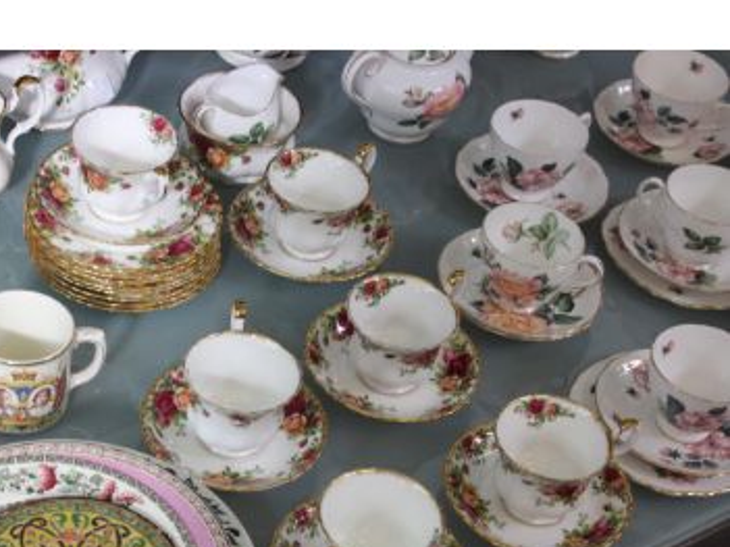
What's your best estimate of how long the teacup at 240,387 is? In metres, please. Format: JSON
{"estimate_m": 0.11}
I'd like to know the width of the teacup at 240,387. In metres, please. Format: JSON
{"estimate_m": 0.08}
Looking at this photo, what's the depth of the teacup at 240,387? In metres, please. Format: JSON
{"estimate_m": 1.65}
